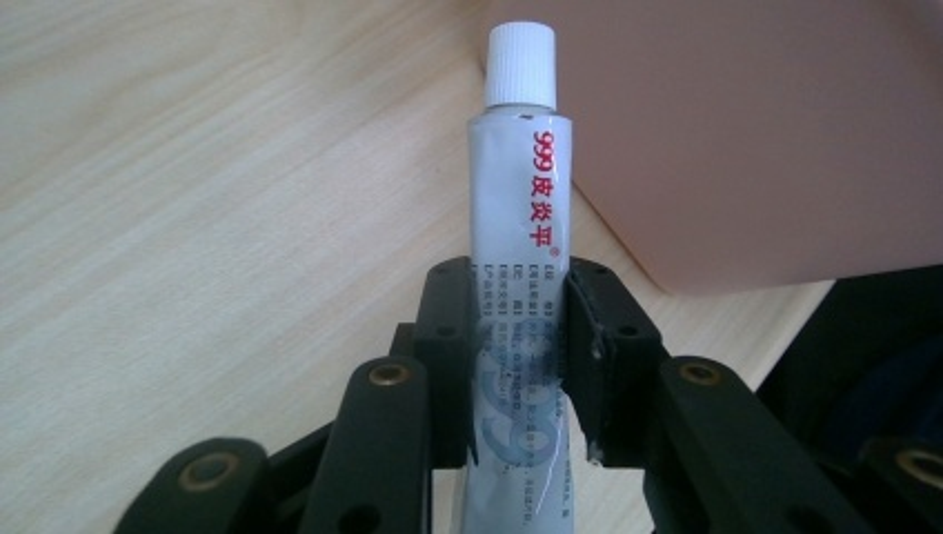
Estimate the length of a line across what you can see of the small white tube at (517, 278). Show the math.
True size ~ 1.8 cm
Opposite edges: (477, 278), (563, 278)
Apparent size = 563 - 477 = 86 px
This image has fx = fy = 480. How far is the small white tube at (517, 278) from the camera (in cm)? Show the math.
Distance = focal length * true size / apparent size = 480 * 1.8 / 86 = 10.0 cm
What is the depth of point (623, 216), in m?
0.190
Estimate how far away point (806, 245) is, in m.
0.140
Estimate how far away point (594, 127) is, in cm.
17.0
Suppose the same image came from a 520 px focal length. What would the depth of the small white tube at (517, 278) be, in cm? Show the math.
Distance = focal length * true size / apparent size = 520 * 1.8 / 86 = 10.9 cm
